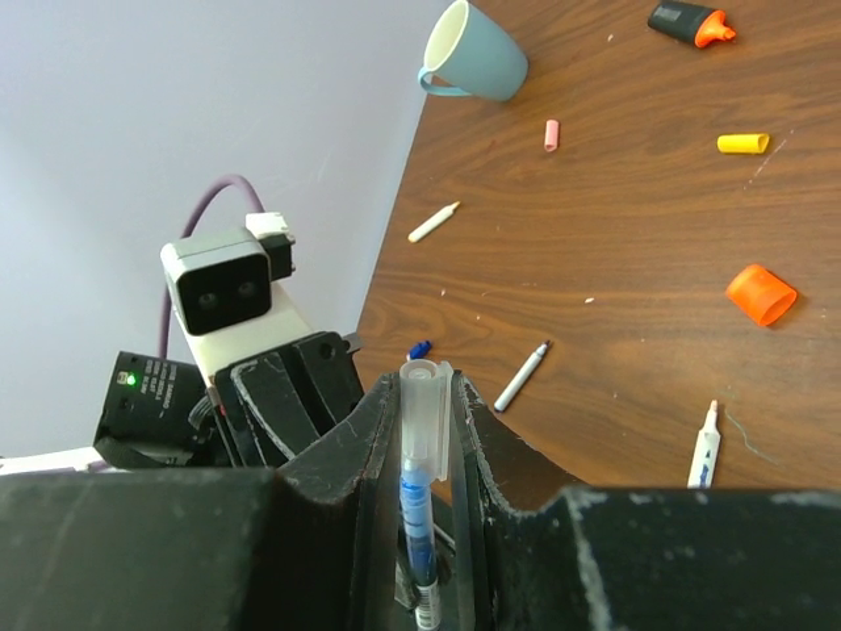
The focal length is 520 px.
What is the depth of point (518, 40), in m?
0.649
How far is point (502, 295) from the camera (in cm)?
54.3
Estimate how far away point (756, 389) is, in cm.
31.3
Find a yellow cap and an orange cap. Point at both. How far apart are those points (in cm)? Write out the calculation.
Yellow cap: at (737, 143), depth ≈ 35.4 cm
Orange cap: at (764, 296), depth ≈ 30.7 cm
Gap across the image ≈ 10.9 cm
Depth gap = 35.4 - 30.7 = 4.7 cm
Distance = √(gap across the image² + depth gap²) = √(10.9² + 4.7²) = 11.9 cm
